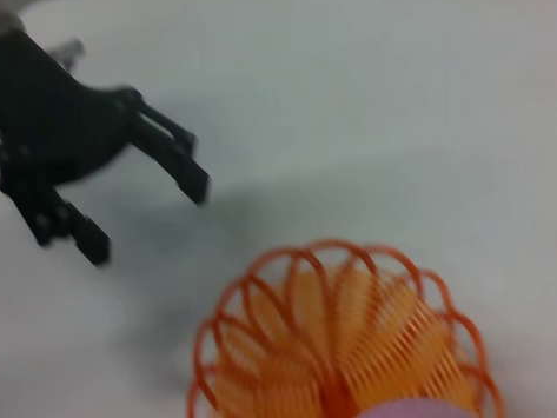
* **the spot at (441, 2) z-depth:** 589 millimetres
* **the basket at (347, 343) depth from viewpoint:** 352 millimetres
